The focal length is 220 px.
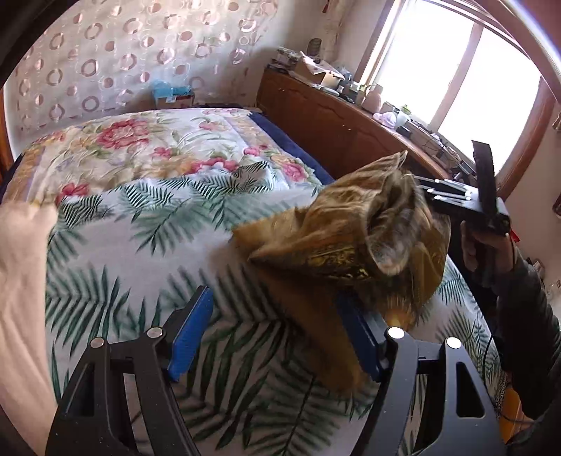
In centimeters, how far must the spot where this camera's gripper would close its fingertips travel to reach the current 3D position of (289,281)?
3.3

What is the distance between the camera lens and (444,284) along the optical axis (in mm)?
230

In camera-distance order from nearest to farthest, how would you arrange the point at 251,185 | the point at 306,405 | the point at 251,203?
the point at 306,405, the point at 251,203, the point at 251,185

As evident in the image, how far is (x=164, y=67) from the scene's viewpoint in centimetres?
112.5

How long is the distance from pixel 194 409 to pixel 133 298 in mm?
86

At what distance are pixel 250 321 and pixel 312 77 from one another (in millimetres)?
1700

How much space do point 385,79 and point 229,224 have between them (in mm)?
1866

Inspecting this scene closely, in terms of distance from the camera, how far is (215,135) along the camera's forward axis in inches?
33.36

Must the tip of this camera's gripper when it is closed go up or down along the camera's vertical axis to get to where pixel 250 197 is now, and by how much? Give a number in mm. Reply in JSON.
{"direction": "up", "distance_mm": 75}

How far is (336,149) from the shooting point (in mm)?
1336

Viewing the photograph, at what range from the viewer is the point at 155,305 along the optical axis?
128mm

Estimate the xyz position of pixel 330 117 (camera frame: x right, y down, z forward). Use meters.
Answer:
(0.378, -0.803, 1.282)

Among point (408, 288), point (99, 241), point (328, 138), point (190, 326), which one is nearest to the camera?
point (190, 326)

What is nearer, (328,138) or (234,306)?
(234,306)

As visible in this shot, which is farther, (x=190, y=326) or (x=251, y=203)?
(x=251, y=203)

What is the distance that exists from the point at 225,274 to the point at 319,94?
61.72 inches

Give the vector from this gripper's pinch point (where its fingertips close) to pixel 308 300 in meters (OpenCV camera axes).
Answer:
(0.024, 0.012, 0.020)

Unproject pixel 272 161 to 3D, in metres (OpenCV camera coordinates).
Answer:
(-0.012, -0.291, 0.816)

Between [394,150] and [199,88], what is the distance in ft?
5.075

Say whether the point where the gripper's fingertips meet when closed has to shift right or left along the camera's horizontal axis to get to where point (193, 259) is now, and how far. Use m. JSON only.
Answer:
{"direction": "left", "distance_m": 0.064}

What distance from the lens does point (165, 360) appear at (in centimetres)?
6.1

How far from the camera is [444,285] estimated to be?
229 mm

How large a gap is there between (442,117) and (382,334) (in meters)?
1.716

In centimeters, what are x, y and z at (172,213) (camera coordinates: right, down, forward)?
(-9.4, -2.0, 18.0)

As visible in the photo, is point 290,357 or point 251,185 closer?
point 290,357

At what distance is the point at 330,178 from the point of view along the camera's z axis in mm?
873

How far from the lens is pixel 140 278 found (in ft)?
0.444
